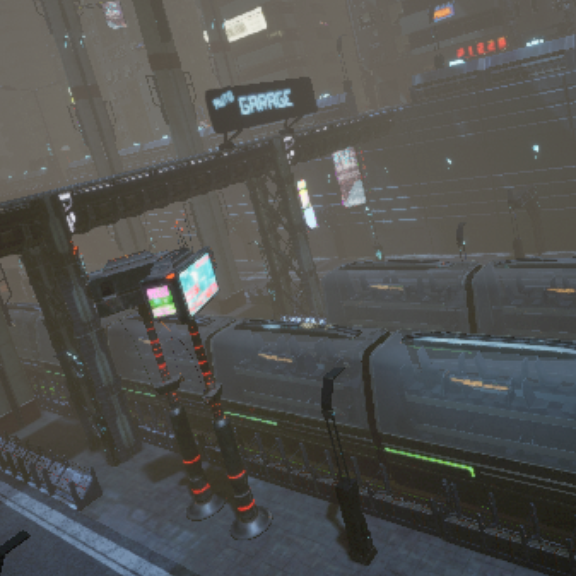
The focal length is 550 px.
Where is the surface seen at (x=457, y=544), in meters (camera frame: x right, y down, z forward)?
(4.97, 7.26, 16.34)

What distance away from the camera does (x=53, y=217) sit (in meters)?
23.5

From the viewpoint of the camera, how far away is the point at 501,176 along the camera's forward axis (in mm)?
36514

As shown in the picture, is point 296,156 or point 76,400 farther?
point 296,156

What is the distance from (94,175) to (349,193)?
39.7m

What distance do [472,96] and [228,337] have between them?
957 inches

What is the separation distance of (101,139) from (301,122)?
16578mm

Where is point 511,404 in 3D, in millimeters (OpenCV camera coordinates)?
(6837, 3448, 16409)

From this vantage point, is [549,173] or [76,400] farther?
[549,173]

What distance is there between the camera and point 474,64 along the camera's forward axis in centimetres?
3539

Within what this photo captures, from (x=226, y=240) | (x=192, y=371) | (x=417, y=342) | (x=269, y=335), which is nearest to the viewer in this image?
(x=417, y=342)

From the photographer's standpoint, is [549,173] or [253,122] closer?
[253,122]

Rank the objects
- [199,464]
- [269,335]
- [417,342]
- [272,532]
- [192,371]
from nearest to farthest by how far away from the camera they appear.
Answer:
[417,342] → [272,532] → [199,464] → [192,371] → [269,335]

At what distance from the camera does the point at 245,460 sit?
73.6ft

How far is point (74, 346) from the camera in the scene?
27.1 m

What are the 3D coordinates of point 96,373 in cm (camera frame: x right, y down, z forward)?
(-790, 338, 2515)

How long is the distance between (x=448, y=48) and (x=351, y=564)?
4503cm

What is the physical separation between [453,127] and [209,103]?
20.1 meters

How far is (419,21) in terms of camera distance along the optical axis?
45353mm

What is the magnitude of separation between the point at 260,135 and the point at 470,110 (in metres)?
22.4

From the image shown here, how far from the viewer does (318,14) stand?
209ft

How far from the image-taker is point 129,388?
98.9 feet

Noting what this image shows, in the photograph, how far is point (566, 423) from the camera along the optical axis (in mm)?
14317
